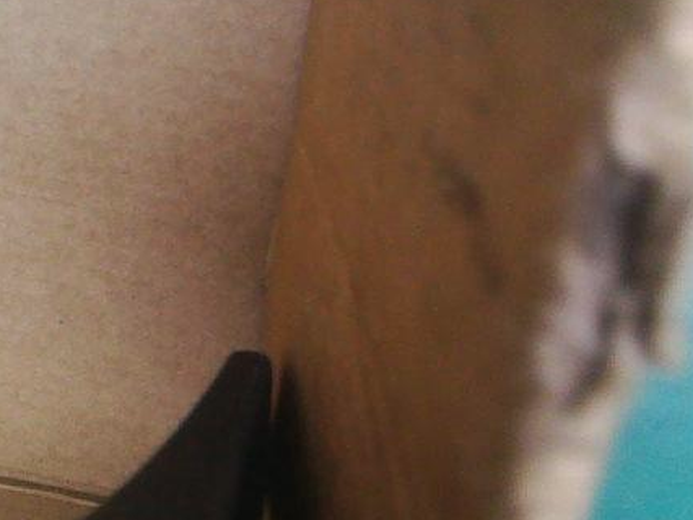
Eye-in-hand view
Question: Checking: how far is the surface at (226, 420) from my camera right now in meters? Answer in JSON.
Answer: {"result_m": 0.097}

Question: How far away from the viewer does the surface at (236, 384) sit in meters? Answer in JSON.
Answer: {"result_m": 0.106}

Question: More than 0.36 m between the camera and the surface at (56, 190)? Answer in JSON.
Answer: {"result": false}

